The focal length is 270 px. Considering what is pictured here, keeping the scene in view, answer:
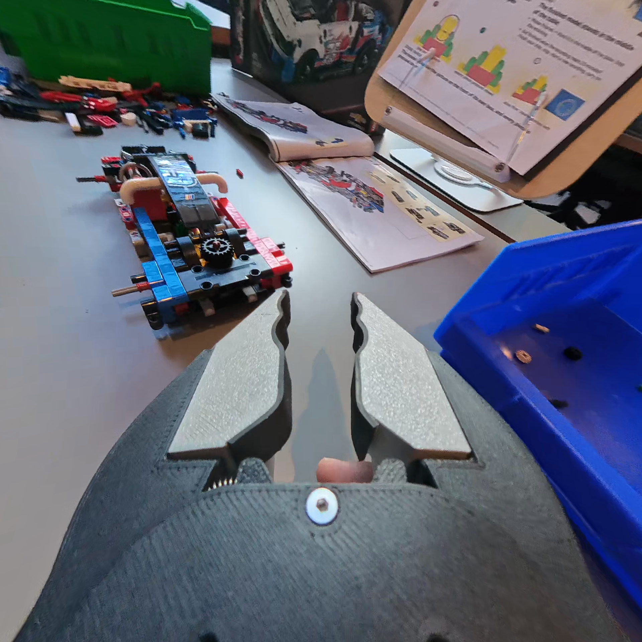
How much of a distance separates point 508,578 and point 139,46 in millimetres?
703

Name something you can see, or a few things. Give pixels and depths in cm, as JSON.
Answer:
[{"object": "green bin", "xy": [104, 45], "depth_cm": 42.0}, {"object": "open instruction booklet", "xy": [364, 208], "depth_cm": 35.9}, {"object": "blue bin", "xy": [555, 364], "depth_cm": 24.2}, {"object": "sheet", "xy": [504, 87], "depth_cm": 34.9}]

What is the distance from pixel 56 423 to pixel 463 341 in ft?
0.808

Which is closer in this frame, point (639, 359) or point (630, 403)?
point (630, 403)

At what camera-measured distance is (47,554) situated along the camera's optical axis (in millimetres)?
116

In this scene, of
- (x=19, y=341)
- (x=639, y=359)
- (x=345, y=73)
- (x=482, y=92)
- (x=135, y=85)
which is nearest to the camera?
(x=19, y=341)

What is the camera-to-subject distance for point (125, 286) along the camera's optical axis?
21.3cm

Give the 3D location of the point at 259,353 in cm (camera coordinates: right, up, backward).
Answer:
(-2.1, -1.1, -9.2)

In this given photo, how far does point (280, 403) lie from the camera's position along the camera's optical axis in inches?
2.90

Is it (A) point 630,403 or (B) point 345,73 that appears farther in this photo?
(B) point 345,73

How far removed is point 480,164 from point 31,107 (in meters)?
0.583

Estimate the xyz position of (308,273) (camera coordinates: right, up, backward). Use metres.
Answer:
(-0.012, 0.047, -0.263)

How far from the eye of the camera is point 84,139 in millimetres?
338

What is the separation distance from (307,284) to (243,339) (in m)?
0.160

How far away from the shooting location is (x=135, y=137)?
0.369 meters

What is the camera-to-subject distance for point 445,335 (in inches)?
7.57

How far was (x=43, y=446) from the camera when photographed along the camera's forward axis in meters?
0.140

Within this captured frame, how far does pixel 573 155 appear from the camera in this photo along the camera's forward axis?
0.320 metres
